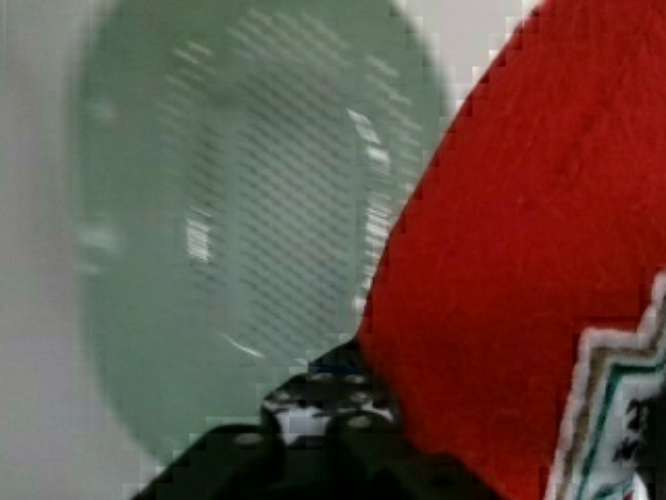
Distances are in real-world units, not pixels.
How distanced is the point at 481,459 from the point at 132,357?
26.7cm

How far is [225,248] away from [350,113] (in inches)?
4.08

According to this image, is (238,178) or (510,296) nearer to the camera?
(510,296)

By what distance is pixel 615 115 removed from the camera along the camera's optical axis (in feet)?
0.34

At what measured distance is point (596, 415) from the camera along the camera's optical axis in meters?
0.11

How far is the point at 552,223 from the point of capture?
0.11 meters

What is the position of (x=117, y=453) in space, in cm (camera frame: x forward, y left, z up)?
(33.8, 11.1, -10.5)

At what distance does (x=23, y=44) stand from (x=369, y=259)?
228mm

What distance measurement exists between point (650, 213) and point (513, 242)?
2.2 cm

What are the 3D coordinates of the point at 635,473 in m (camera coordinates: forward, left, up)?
(0.125, -0.060, -0.044)

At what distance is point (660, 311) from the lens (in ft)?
0.35

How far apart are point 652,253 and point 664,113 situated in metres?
0.02

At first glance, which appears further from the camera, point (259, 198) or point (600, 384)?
point (259, 198)

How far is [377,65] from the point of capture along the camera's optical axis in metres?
0.36

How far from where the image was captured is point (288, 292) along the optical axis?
1.170ft

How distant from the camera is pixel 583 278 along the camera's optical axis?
0.351ft

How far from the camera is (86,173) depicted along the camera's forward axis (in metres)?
0.36

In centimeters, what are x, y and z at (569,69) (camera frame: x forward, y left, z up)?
(10.8, -4.0, 3.1)

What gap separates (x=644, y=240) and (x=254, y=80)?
292 millimetres

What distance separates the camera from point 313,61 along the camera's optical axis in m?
0.36

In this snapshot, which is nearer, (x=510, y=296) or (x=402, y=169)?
(x=510, y=296)
